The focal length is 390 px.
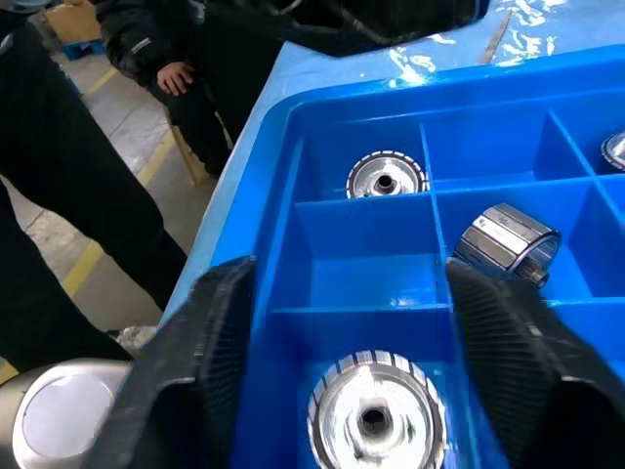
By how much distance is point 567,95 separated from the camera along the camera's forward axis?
0.159 metres

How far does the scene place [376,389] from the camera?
0.384 feet

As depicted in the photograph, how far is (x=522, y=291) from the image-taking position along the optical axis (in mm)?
77

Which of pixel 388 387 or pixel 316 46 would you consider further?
pixel 388 387

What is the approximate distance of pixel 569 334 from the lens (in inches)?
2.60

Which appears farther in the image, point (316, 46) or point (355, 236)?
point (355, 236)

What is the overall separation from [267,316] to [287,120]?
0.309 ft

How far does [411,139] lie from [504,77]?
0.148 ft

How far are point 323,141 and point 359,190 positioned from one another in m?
0.033

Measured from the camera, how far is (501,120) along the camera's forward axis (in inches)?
6.71

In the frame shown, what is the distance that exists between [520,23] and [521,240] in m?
0.285

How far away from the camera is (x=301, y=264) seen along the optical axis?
6.30 inches

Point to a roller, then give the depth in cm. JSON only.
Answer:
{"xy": [376, 419], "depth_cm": 11.3}

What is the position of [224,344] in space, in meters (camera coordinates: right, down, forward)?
(-0.014, 0.020, 0.069)

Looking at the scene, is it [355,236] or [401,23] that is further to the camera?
[355,236]

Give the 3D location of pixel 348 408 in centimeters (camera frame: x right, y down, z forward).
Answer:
(1.4, 5.3, 11.6)

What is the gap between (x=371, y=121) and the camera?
0.179 meters

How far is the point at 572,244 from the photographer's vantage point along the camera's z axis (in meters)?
0.154
